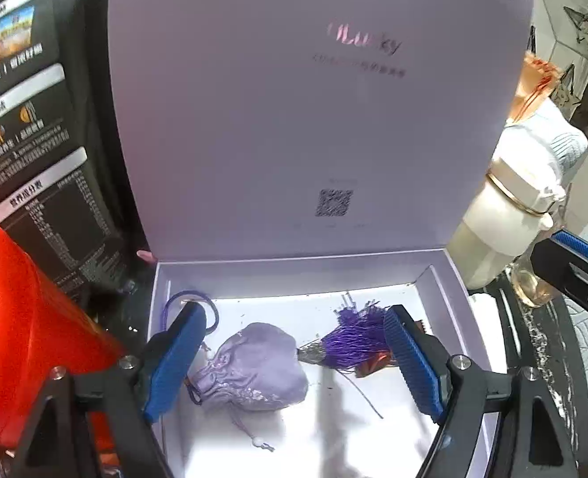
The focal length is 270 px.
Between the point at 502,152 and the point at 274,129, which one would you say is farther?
the point at 502,152

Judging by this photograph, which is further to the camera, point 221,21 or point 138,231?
point 138,231

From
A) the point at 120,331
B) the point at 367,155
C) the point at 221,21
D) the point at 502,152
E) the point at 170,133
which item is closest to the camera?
the point at 221,21

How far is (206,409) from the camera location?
0.155 metres

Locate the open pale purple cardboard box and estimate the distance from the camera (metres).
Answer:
[449, 283], 0.195 metres

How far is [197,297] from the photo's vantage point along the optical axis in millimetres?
197

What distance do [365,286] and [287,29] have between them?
7.78 inches

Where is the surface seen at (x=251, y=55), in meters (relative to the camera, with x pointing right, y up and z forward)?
(-0.017, 0.073, 0.090)

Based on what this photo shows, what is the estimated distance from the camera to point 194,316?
0.101 meters

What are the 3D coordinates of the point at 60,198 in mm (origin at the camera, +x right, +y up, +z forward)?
(-128, 21, 107)

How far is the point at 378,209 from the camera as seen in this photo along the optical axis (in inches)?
6.26

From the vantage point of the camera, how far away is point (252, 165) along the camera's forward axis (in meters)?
0.127

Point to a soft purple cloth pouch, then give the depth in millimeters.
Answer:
[256,372], 147 millimeters

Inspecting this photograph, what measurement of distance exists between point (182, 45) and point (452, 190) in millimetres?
174

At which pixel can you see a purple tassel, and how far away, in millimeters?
[354,341], 182 millimeters

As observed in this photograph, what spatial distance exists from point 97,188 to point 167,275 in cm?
7.3

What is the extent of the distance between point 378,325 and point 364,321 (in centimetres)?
1.2

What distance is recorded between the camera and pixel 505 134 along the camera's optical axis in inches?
6.20

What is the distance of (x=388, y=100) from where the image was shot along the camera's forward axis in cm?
11.1

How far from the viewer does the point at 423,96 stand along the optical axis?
0.361ft
